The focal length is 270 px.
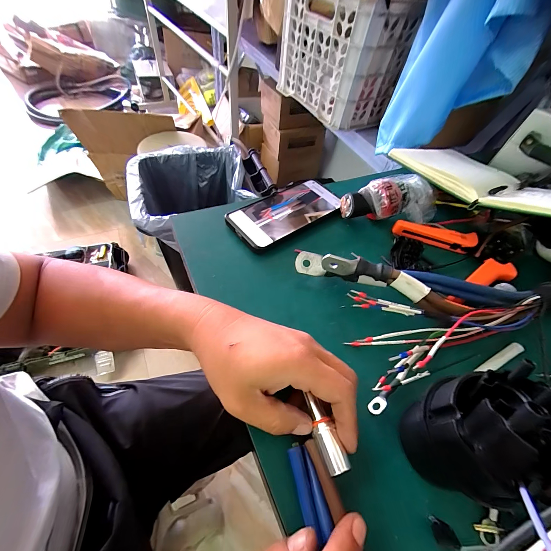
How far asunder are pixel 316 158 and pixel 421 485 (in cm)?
151.8

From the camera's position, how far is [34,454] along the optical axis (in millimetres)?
265

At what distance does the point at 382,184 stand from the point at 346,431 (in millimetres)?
302

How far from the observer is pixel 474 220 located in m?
0.402

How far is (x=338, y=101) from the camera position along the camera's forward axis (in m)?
0.699

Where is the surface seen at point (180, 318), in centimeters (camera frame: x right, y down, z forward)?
(-7.4, 3.3, 20.8)

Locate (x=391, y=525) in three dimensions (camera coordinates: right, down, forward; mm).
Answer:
(82, 177, 189)

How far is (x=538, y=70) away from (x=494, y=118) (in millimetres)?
113

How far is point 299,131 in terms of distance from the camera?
131.8cm

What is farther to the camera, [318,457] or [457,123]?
[457,123]

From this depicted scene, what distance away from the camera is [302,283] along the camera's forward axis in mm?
307

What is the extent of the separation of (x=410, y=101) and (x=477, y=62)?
0.099 metres

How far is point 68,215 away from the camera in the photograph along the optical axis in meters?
1.391

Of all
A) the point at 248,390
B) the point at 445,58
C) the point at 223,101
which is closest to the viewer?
the point at 248,390

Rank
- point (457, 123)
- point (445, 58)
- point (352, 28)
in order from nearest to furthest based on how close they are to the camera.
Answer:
point (445, 58)
point (352, 28)
point (457, 123)

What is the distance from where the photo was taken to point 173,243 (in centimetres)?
75.0

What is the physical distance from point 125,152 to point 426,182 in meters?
1.359

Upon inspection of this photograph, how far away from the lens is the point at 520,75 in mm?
392

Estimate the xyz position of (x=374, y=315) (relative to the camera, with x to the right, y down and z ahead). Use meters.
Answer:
(0.105, 0.042, 0.281)

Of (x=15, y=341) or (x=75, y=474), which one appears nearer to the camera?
(x=15, y=341)

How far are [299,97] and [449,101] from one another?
1.613ft

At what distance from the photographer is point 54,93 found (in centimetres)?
200.2

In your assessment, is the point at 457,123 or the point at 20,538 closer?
the point at 20,538
